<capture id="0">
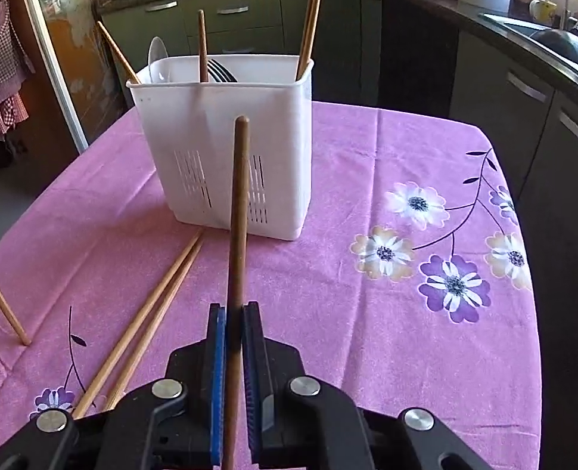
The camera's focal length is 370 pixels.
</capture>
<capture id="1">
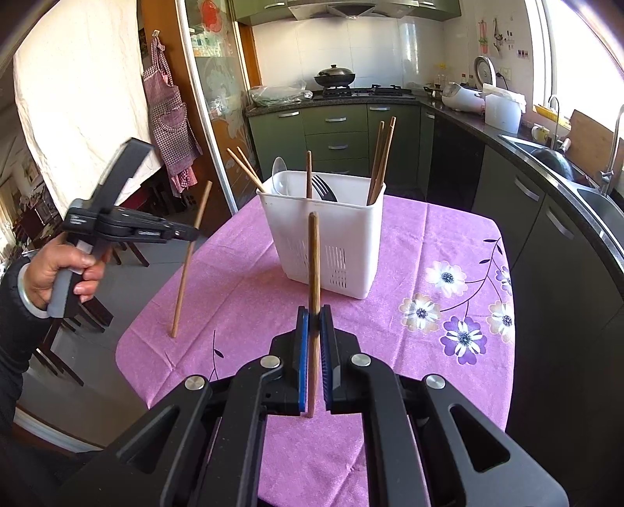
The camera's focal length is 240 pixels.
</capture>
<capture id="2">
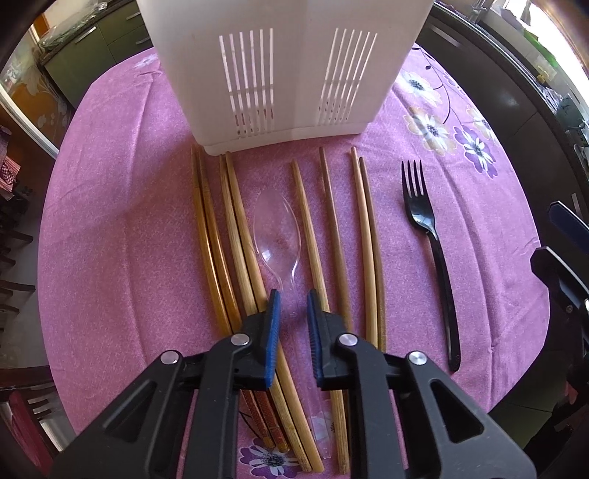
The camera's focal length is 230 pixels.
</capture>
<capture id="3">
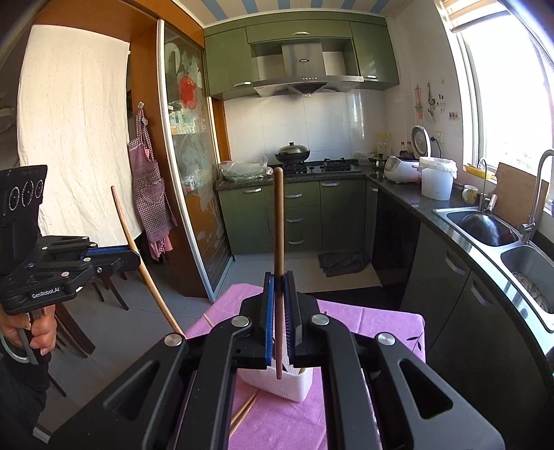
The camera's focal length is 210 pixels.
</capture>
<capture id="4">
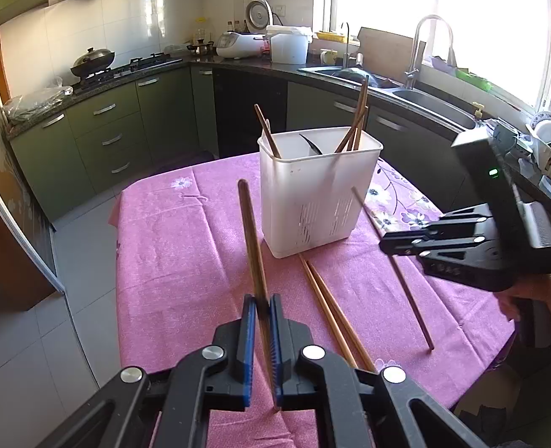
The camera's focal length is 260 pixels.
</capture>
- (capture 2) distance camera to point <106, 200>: 14.2 cm
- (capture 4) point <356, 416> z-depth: 4.7 cm
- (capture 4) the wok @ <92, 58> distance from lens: 105.8 cm
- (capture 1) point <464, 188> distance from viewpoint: 97.4 cm
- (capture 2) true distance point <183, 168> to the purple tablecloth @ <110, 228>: 7.7 cm
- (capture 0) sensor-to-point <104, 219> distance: 37.6 cm
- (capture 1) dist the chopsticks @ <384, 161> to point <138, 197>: 197.5 cm
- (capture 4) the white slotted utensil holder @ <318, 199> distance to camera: 30.1 cm
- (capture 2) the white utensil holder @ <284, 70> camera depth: 9.2 cm
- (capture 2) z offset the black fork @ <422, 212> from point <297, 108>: 2.5 cm
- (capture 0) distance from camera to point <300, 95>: 24.0 cm
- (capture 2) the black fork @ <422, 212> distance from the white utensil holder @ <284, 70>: 13.4 cm
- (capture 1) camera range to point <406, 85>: 162.9 cm
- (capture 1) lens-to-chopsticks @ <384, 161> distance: 23.2 cm
